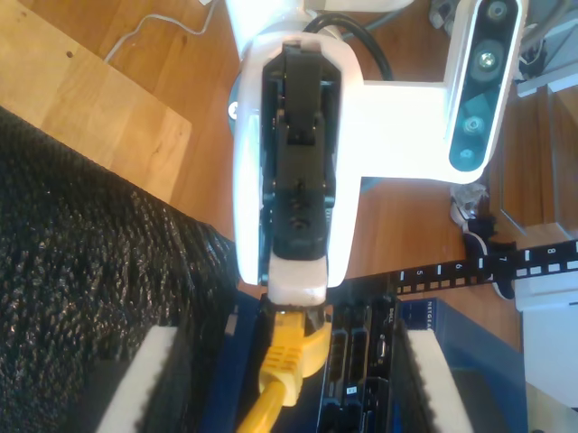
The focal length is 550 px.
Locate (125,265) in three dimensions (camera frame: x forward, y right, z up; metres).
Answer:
(0.543, -0.168, -0.050)

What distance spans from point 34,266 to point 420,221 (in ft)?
7.77

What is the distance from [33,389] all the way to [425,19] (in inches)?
132.62

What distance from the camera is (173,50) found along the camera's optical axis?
186.1 cm

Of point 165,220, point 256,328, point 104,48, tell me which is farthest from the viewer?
point 104,48

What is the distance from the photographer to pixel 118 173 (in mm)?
669

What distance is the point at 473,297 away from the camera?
2930 mm

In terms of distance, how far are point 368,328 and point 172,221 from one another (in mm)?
238

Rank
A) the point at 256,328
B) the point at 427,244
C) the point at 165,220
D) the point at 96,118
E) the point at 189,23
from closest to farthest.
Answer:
the point at 165,220 < the point at 96,118 < the point at 256,328 < the point at 189,23 < the point at 427,244

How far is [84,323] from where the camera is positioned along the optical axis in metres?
0.51

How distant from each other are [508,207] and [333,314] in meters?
2.77

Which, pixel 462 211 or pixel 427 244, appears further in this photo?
pixel 462 211

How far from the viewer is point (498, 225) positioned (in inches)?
122.22

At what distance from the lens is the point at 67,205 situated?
1.673 feet

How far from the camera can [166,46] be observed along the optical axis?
1842mm

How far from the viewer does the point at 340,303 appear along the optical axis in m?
0.62

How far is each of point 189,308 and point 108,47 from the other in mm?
1319

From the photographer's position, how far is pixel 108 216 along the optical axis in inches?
21.22

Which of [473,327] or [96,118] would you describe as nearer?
[473,327]

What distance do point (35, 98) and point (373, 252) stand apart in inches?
73.60

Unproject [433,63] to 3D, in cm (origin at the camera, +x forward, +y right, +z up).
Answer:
(331.4, 82.2, 90.6)

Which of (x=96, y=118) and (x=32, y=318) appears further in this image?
(x=96, y=118)

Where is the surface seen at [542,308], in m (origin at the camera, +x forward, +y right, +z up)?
(3.213, 1.429, -0.548)
